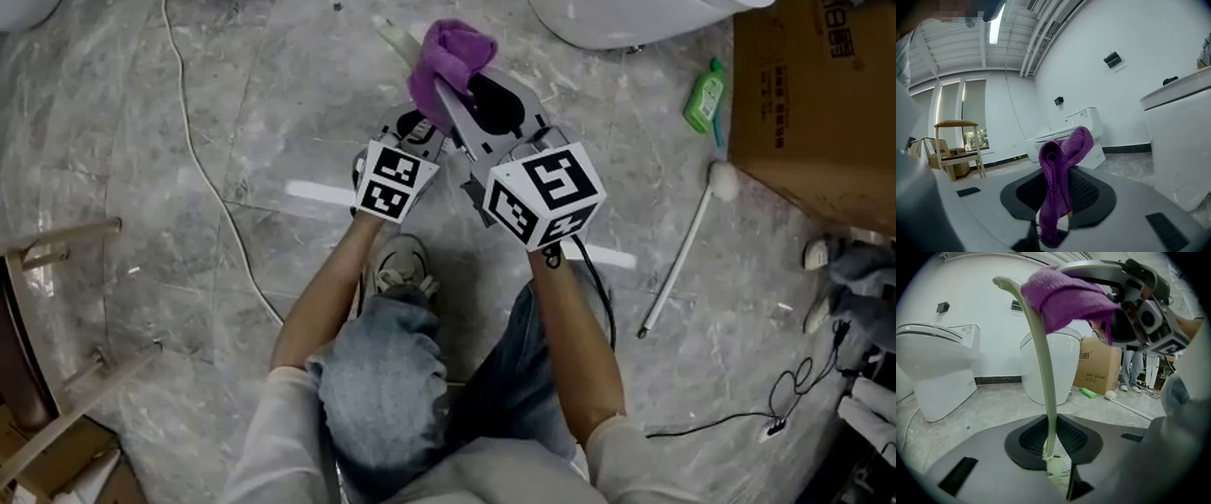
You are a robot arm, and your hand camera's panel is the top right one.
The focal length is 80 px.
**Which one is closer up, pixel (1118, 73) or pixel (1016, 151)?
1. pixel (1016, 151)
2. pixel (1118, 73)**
2. pixel (1118, 73)

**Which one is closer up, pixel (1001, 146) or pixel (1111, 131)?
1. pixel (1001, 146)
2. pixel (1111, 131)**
2. pixel (1111, 131)

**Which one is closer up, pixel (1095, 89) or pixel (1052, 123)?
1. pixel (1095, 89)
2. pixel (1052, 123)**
1. pixel (1095, 89)

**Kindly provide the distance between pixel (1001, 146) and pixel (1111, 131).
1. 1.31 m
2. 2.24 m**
2. 2.24 m

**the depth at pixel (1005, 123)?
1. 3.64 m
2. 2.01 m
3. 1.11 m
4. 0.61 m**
2. 2.01 m

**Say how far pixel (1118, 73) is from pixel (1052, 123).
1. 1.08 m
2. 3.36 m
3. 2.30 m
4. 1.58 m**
4. 1.58 m

